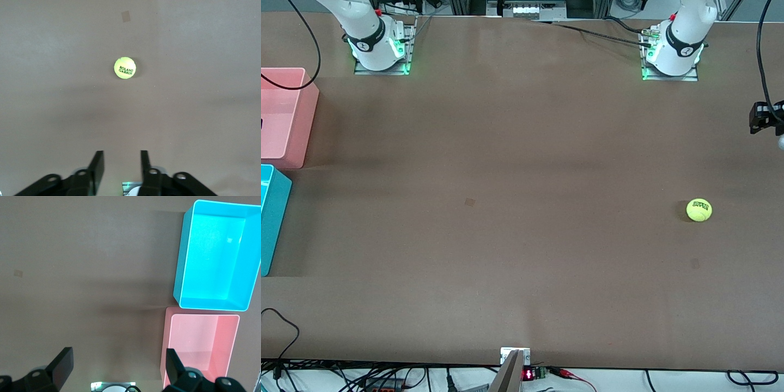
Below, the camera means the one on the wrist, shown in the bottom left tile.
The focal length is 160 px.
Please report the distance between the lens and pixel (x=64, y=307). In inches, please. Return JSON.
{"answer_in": 23.5}
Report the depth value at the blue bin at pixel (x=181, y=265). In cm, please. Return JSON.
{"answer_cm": 52.4}
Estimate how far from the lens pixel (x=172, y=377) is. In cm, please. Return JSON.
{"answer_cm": 12.7}
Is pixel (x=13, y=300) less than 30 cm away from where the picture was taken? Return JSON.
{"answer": false}
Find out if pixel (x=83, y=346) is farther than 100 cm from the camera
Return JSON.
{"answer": false}
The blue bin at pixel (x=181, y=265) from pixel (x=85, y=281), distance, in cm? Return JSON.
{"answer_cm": 34.2}
